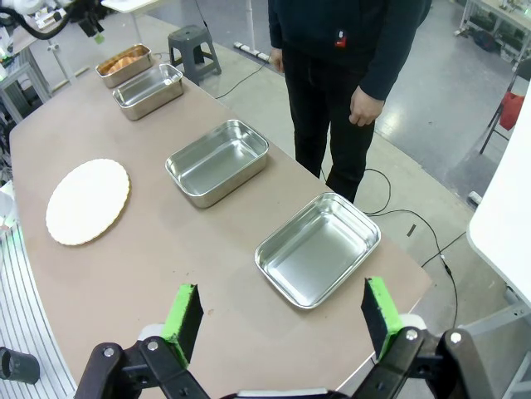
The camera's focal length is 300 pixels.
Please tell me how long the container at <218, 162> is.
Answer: 19.0 cm
